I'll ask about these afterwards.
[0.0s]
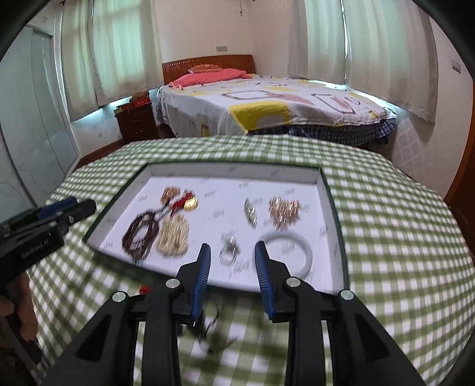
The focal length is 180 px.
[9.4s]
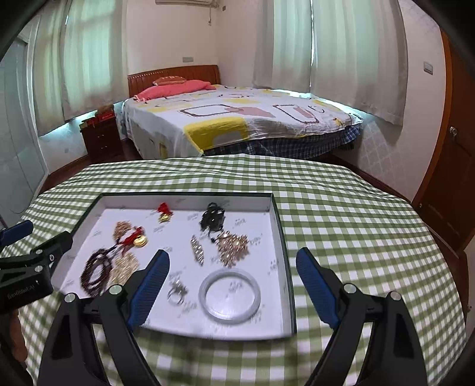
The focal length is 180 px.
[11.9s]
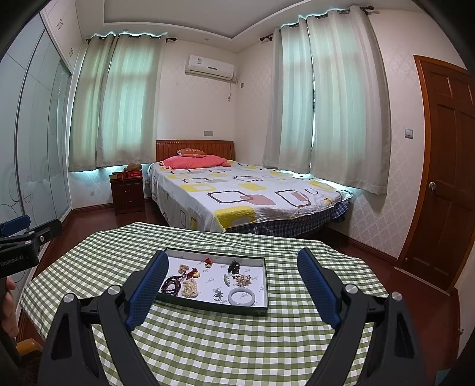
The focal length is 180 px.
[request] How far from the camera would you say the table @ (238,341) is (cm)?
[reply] About 29.6cm from the camera.
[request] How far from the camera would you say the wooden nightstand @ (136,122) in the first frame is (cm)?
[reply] That's 175.7cm.
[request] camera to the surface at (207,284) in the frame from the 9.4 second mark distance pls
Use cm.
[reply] 19.3cm from the camera.
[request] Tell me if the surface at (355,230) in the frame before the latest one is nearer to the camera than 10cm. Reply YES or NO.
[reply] NO.
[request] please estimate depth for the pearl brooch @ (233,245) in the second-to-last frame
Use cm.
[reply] I'd say 22.9cm.
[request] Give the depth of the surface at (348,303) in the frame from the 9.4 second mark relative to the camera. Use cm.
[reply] The camera is 6.1cm from the surface at (348,303) in the frame from the 9.4 second mark.
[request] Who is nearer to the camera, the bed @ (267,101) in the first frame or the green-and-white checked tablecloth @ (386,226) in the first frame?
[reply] The green-and-white checked tablecloth is nearer the lens.
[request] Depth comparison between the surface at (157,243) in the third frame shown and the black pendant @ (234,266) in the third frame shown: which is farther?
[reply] The surface at (157,243) in the third frame shown is the farther one.
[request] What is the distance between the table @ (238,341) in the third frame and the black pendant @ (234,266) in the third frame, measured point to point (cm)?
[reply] Somewhere around 26.1cm.
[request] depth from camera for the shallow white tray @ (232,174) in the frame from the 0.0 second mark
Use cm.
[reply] Its depth is about 31.3cm.
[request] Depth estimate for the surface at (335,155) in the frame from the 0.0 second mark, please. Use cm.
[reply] Its depth is about 40.5cm.
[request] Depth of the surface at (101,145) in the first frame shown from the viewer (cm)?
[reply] Looks like 195.6cm.
